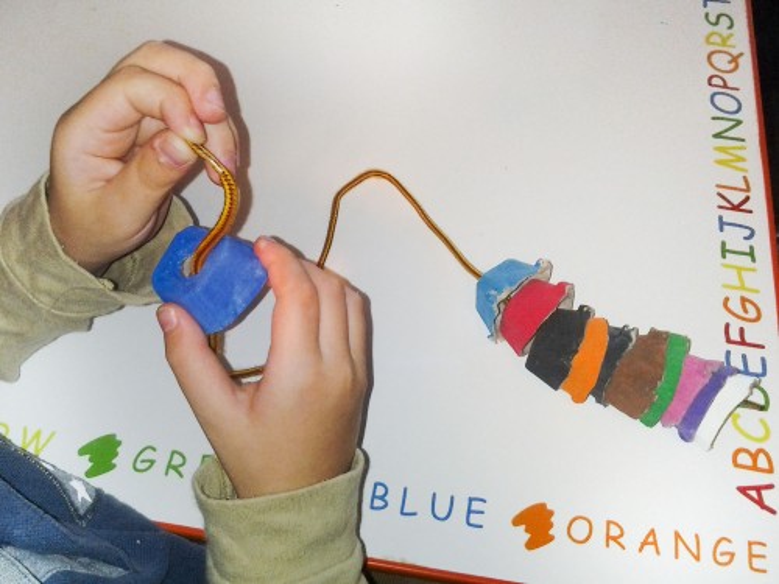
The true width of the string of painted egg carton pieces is 0.040 m.
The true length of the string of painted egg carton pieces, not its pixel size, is 0.130 m.
